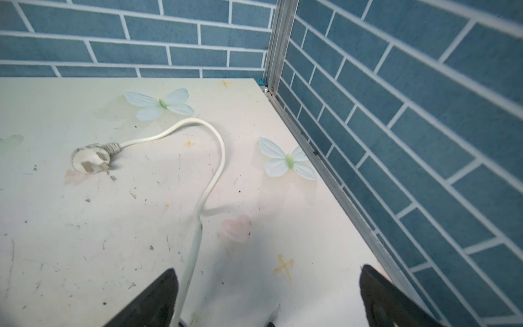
Input: How far must you still advance to be level with the white plug located at (91, 157)?
Output: Only counting the approach direction, the white plug located at (91, 157) is forward of the fingertip plane by 13.9 centimeters.
Input: How far must you still advance to be level with the white strip located at (465, 30)?
Output: Only counting the approach direction, the white strip located at (465, 30) is forward of the fingertip plane by 16.3 centimeters.
Input: What's the left-right and up-down distance between where the gripper is pointing and the white strip located at (465, 30)?
Output: Centering the claw on the white strip located at (465, 30) means moving it 20.5 centimeters to the right and 12.4 centimeters up.
Input: sideways + vertical offset from gripper axis to the white plug located at (91, 157)
Output: Lining up the fingers on the white plug located at (91, 157) means moving them 20.1 centimeters to the left and 0.5 centimeters up.
